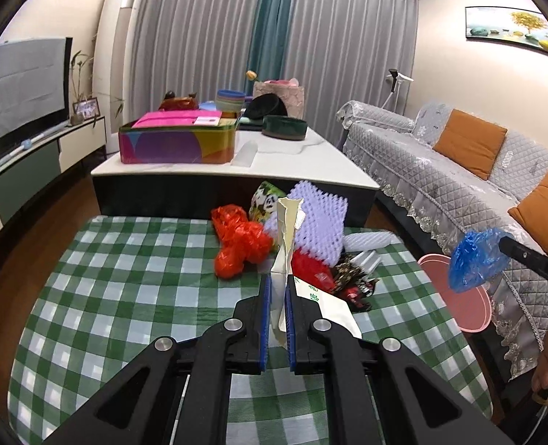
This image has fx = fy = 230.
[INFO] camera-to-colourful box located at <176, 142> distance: 36.5 centimeters
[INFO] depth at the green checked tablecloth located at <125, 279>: 27.1 centimeters
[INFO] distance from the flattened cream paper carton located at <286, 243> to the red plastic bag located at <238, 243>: 17.5 centimeters
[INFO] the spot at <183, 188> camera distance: 37.8 centimeters
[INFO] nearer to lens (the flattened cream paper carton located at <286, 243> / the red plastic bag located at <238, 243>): the flattened cream paper carton
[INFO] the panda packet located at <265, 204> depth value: 37.3 centimeters
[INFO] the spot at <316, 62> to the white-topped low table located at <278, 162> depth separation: 129.2 centimeters
